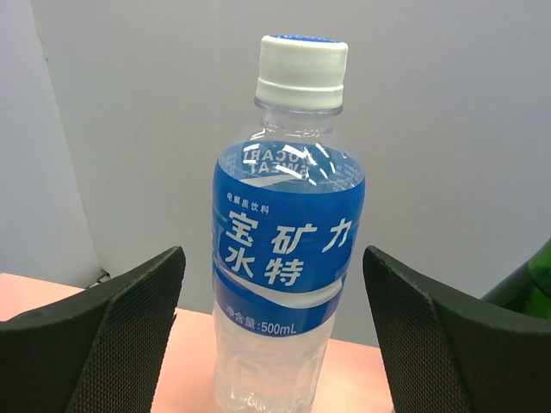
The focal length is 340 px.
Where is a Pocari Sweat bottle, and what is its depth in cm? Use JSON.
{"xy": [289, 182], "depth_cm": 11.4}
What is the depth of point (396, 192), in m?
0.451
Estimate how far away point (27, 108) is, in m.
0.626
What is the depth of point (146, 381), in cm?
10.7
